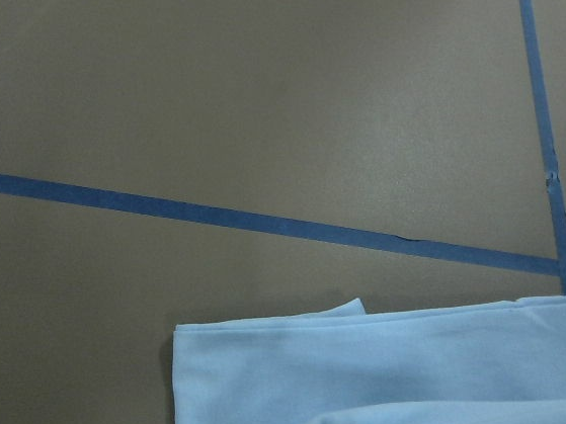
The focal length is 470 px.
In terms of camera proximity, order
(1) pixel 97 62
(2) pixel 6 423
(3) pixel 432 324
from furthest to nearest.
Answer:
(1) pixel 97 62
(3) pixel 432 324
(2) pixel 6 423

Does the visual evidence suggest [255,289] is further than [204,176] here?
No

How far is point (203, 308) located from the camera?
0.737 feet

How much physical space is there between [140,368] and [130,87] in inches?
6.06

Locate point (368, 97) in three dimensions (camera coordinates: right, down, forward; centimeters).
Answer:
(5.2, -7.0, 29.1)

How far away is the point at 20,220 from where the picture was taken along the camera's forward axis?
9.01 inches

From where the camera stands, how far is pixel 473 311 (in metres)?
0.244

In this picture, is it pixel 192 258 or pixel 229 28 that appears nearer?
pixel 192 258

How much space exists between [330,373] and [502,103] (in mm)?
208

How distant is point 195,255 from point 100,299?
4.9cm

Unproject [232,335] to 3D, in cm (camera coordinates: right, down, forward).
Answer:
(-2.4, 5.8, 21.8)

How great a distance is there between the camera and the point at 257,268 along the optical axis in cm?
23.7

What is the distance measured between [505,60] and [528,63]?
1.7cm

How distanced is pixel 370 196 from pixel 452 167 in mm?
57

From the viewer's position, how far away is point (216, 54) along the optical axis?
0.937 feet

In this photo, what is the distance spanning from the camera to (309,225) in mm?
251

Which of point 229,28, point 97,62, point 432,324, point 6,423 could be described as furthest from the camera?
point 229,28

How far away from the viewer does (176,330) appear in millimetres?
218

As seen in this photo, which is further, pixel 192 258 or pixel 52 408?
pixel 192 258

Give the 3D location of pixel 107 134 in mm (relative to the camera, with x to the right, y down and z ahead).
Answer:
(-94, -42, 254)

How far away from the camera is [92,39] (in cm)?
27.5

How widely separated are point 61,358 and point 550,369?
0.238 m

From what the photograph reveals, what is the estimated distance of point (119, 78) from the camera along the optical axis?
268mm
